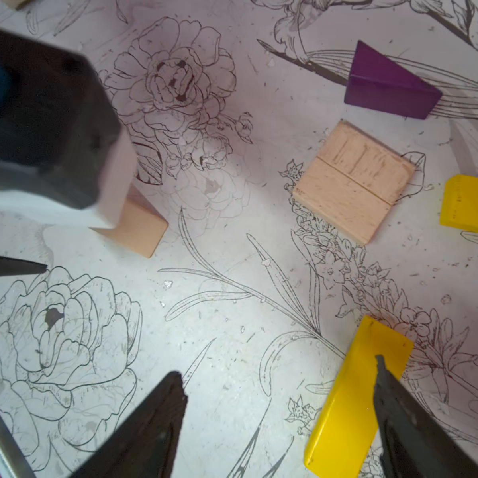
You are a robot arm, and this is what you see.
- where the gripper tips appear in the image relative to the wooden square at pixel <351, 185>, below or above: below
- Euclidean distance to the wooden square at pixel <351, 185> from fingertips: 12.7cm
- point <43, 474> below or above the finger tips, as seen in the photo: below
